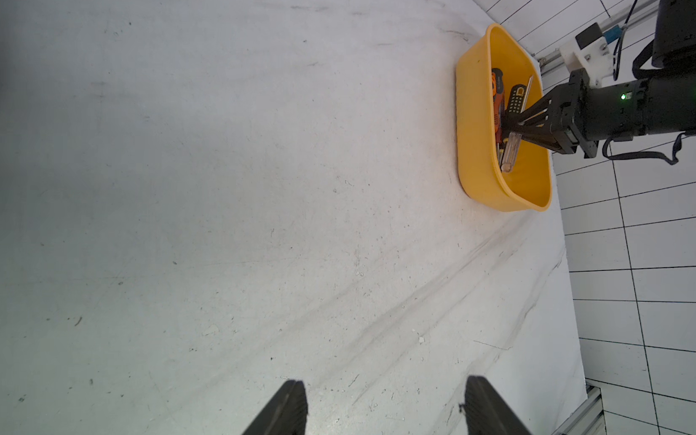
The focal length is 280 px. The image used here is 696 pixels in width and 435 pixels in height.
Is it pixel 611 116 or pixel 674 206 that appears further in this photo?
pixel 674 206

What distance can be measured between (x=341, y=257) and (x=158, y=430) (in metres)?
0.170

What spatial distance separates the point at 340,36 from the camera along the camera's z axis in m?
0.338

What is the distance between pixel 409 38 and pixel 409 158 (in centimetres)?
18.2

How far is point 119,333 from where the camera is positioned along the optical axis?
0.604 feet

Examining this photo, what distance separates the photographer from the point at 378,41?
37.6 cm

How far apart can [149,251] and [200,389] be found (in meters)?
0.093

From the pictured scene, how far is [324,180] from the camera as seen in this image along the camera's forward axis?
0.944 feet

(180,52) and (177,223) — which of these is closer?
(177,223)

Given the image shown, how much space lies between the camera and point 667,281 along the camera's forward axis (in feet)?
1.508

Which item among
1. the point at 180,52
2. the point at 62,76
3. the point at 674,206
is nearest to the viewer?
the point at 62,76

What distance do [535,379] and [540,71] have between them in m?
0.675

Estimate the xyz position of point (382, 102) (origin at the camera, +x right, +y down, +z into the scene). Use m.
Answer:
(0.046, -0.135, 0.358)

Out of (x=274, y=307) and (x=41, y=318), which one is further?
(x=274, y=307)

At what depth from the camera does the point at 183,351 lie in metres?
0.198

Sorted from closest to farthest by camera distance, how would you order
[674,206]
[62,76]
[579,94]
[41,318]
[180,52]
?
[41,318], [62,76], [180,52], [579,94], [674,206]

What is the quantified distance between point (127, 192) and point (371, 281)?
208 mm

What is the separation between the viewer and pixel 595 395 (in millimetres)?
524

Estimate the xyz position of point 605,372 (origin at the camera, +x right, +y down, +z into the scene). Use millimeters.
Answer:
(529, 299, 523)

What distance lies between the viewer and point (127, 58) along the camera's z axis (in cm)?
21.8

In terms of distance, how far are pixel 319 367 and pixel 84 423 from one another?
0.473 feet

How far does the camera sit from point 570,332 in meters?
0.550

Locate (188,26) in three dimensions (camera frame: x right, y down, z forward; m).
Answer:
(-0.125, -0.142, 0.246)
